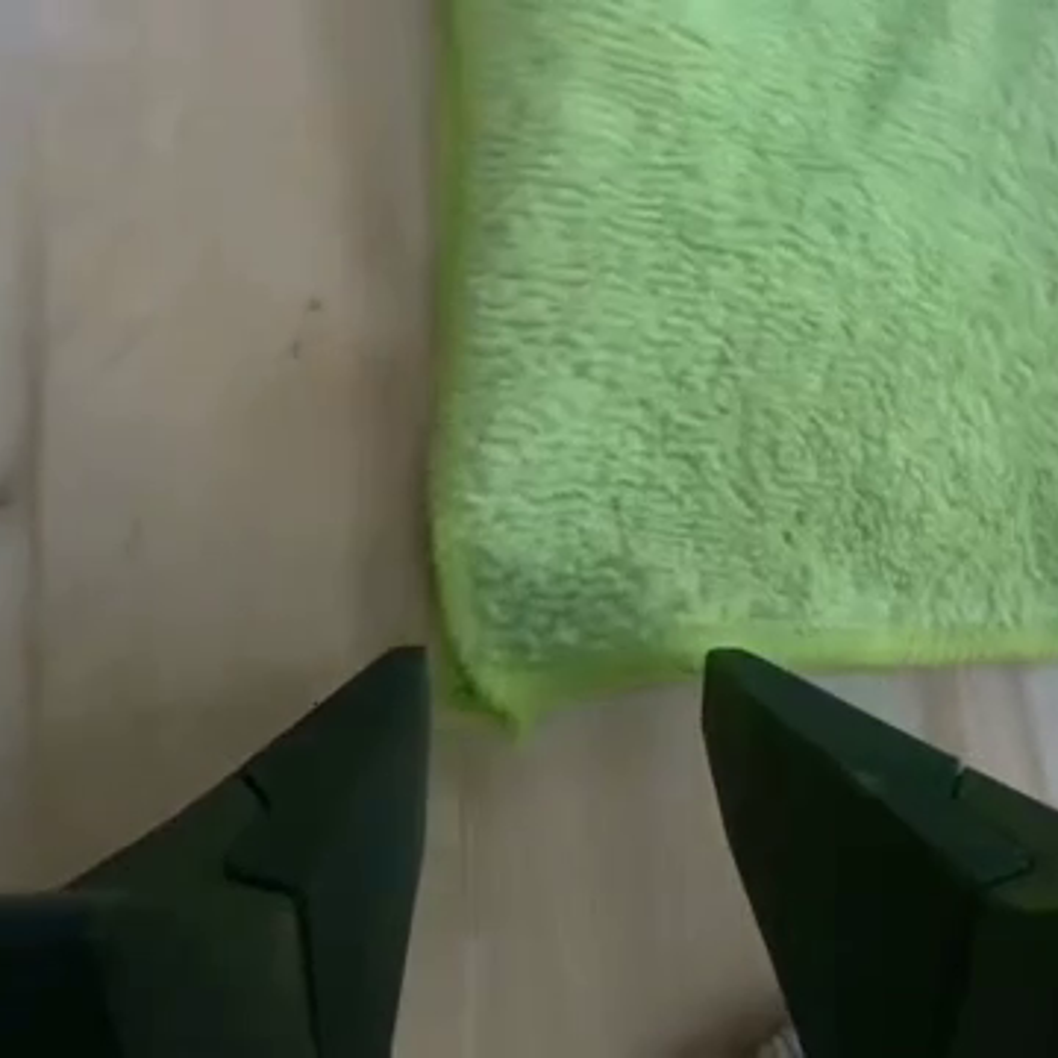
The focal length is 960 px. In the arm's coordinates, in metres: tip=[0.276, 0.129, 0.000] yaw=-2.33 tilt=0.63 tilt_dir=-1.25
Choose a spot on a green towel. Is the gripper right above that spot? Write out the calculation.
Green towel: at (836, 430)
Going straight down, the gripper lands at: (564, 685)
Offset right in the image ≈ 0.046 m
Offset up in the image ≈ 0.038 m
Image right, in the arm's axes = (cos(yaw), sin(yaw)) = (cos(-2.33), sin(-2.33)) = (-0.688, -0.725)
Image up, in the arm's axes = (-sin(yaw), cos(yaw)) = (0.725, -0.688)
Move = offset right × image right + offset up × image up = 0.046 × (-0.688, -0.725) + 0.038 × (0.725, -0.688) = (-0.004, -0.059) m
Goal = tip + move = (0.276, 0.129) + (-0.004, -0.059) = (0.272, 0.070) m
Distance to move = √((-0.004)² + (-0.059)²) = 0.059 m
Lined up (within 0.02 m)? 0.059 ≥ 0.02, so no
